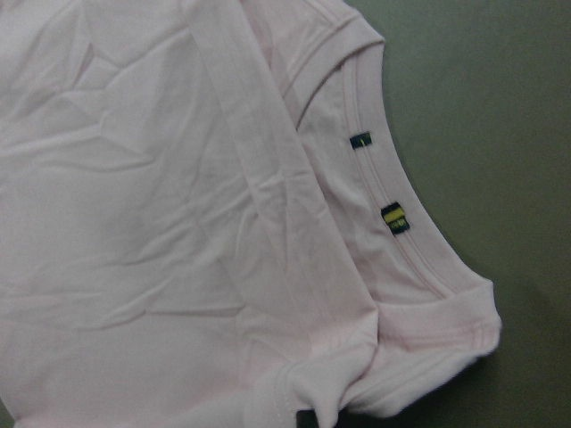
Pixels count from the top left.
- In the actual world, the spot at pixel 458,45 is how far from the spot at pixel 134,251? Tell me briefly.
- Roughly 247mm.
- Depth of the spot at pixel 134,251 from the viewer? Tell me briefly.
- Maybe 291mm.
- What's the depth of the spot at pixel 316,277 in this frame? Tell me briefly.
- That's 261mm.
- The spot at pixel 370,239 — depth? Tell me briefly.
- Looks like 251mm.
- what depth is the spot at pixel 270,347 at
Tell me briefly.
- The camera is 273mm from the spot at pixel 270,347.
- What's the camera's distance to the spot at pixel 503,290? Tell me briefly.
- The depth is 234mm.
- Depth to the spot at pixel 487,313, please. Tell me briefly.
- It's 233mm away.
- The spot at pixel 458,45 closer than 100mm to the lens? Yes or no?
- no
